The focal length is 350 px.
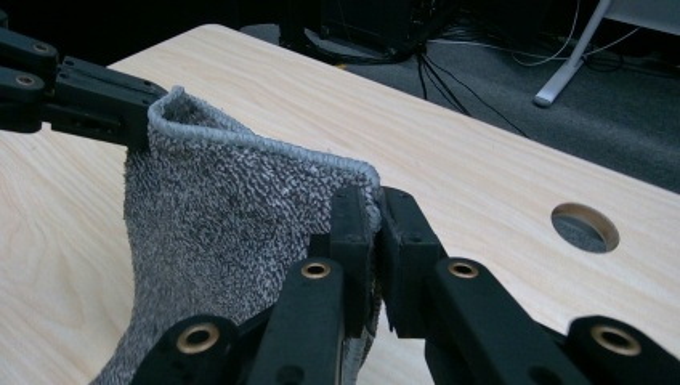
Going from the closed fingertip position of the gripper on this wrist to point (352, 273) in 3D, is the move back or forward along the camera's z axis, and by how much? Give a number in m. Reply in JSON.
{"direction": "back", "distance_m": 0.037}

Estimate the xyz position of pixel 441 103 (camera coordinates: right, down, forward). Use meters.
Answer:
(0.447, -0.387, 1.518)

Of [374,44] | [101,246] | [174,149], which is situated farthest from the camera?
[374,44]

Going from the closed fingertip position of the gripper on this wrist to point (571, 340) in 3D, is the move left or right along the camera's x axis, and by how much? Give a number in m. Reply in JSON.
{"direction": "right", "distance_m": 0.030}

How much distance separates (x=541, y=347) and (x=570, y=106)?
180.3 cm

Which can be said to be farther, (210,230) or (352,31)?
(352,31)

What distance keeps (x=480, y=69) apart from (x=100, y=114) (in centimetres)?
185.0

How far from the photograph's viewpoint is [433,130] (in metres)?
0.36

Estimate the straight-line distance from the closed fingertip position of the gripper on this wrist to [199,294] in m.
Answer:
0.08

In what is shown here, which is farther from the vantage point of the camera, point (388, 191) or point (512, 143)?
point (512, 143)

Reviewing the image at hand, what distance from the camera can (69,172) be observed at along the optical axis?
1.061 feet

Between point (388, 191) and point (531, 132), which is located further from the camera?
point (531, 132)

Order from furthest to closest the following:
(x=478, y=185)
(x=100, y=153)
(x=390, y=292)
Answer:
(x=100, y=153) → (x=478, y=185) → (x=390, y=292)

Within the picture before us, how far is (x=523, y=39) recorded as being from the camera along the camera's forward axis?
5.489ft

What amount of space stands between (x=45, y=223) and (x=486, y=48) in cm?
203.9

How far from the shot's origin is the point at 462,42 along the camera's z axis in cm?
190.0

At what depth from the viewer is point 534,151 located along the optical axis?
0.34 metres

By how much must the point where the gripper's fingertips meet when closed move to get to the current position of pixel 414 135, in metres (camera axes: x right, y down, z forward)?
(0.068, -0.065, 0.246)

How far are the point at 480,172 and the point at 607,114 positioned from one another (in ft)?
5.15

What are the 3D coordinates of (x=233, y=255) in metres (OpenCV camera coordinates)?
(-0.037, 0.022, 0.122)

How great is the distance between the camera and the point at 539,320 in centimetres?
23.1

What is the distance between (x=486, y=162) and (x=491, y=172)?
1.3cm

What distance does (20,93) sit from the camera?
0.377 feet

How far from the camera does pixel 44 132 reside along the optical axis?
0.36 m

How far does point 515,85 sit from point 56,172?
1754mm

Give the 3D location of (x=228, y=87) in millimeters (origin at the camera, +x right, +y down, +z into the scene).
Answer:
(-133, -126, 419)

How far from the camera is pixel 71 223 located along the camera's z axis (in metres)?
0.28
